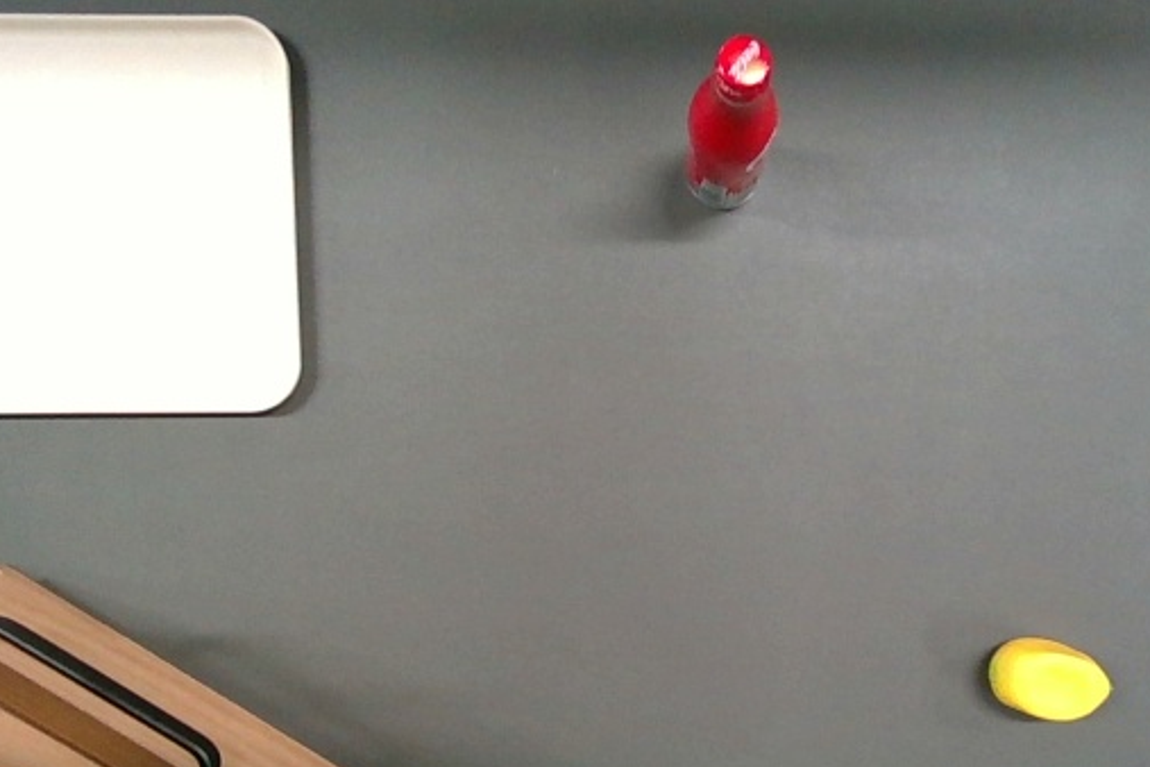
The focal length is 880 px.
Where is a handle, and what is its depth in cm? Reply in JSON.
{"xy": [5, 629], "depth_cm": 50.6}
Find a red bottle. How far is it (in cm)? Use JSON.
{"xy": [731, 110], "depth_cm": 46.7}
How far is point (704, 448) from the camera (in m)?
0.64
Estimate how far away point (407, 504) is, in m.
0.63
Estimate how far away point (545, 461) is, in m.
0.63
